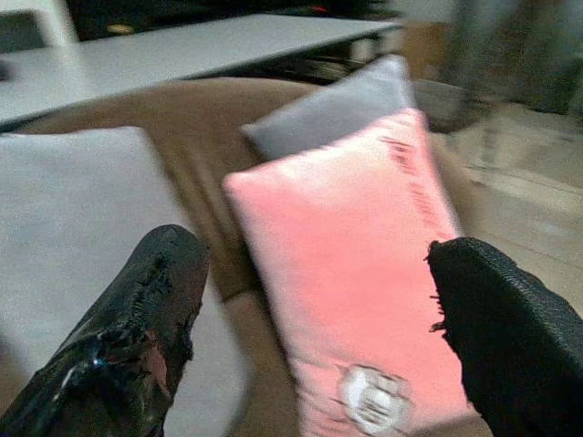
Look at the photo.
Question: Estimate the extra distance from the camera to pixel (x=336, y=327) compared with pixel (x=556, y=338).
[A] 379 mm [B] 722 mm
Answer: A

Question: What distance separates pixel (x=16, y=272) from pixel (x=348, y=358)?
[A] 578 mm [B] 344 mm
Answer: B

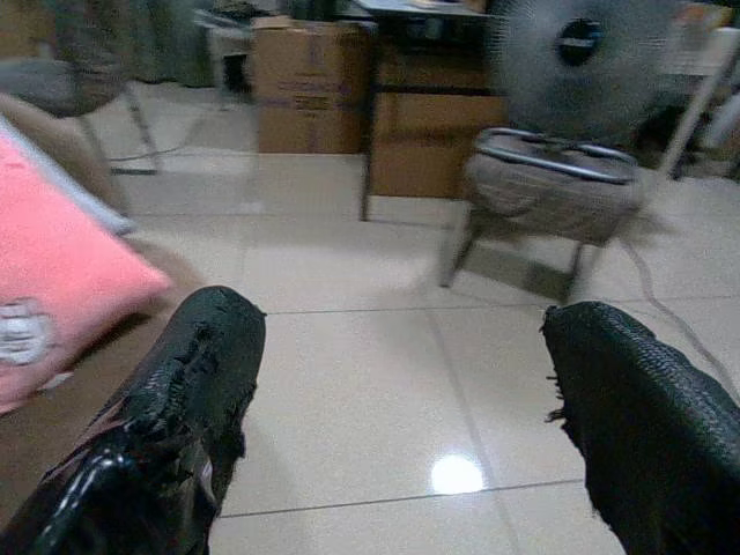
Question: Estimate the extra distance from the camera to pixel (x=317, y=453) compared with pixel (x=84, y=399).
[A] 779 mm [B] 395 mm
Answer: B

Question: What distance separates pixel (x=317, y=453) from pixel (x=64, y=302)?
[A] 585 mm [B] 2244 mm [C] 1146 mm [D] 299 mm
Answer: A

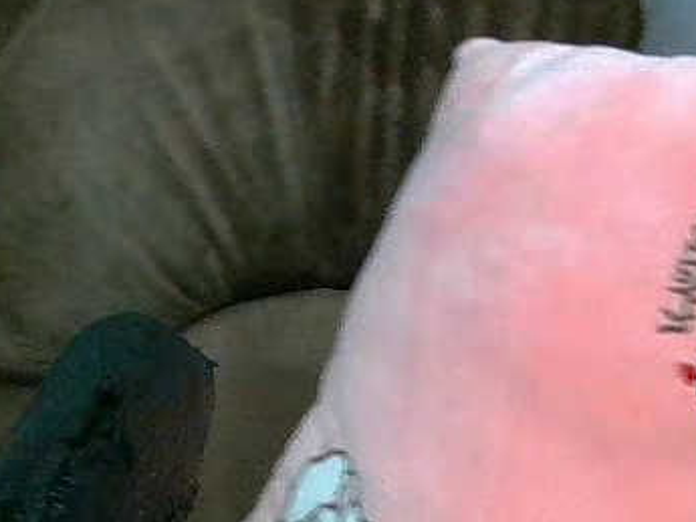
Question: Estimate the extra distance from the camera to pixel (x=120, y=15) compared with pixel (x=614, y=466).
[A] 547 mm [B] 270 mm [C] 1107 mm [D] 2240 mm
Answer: B

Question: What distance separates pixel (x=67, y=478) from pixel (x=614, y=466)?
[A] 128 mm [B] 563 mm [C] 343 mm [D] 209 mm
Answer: C

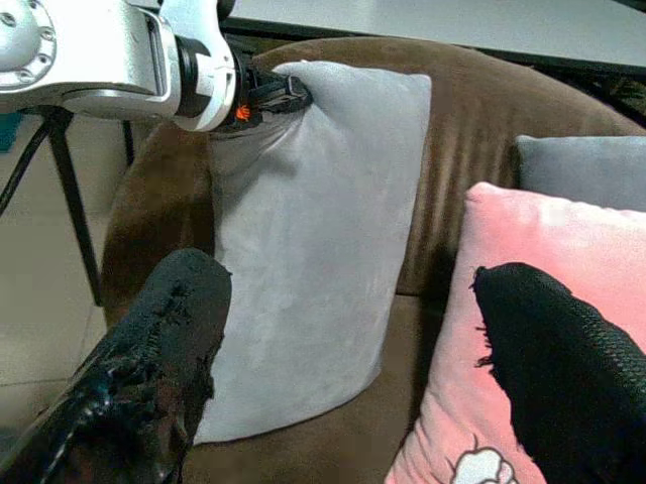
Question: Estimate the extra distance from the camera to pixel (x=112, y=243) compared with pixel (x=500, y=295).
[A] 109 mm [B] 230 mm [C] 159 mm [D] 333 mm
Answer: D

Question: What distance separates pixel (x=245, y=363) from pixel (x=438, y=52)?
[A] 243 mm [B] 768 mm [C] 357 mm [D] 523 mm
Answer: D

